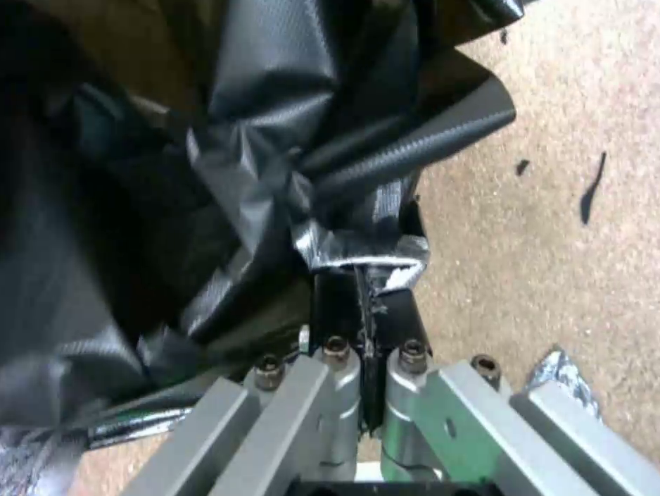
1. Let me know the depth of point (x=481, y=318).
(A) 13.9 cm
(B) 29.7 cm
(C) 63.8 cm
(D) 6.5 cm
(B)
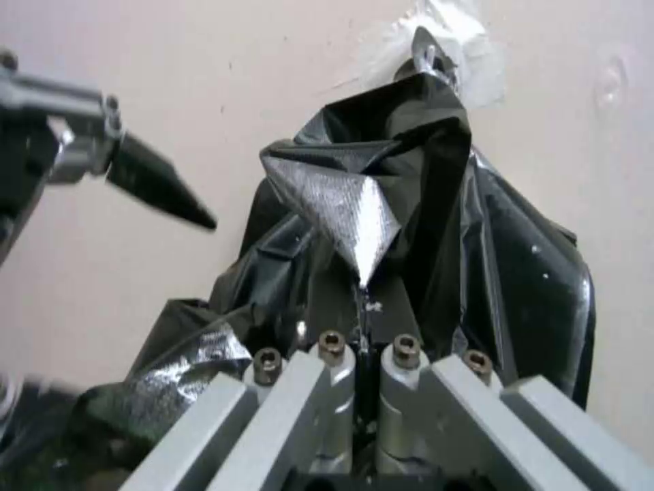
2. Let me know the depth of point (x=608, y=72).
(A) 43.4 cm
(B) 28.3 cm
(B)
